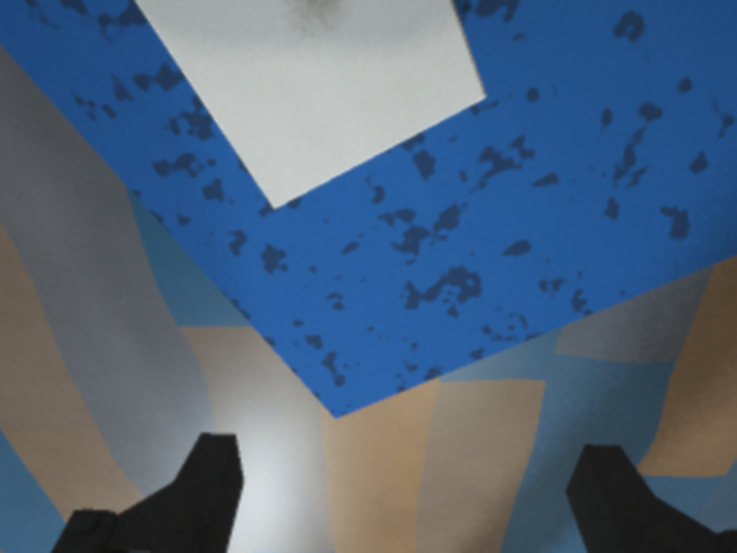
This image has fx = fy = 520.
[request] The cube sits on which side of the fingers, left or right?
[reply] left
[request] Pixel x=119, y=114 sits on which side of the fingers, left or right?
[reply] left
[request] Pixel x=594, y=133 sits on which side of the fingers, left or right?
[reply] right
[request] find the forward offset of the cube from the fingertips along the tool axis
[reply] approx. 4.5 centimetres
[request] Guess how far pixel x=594, y=133 is from the lens.
[reply] approx. 16.4 centimetres
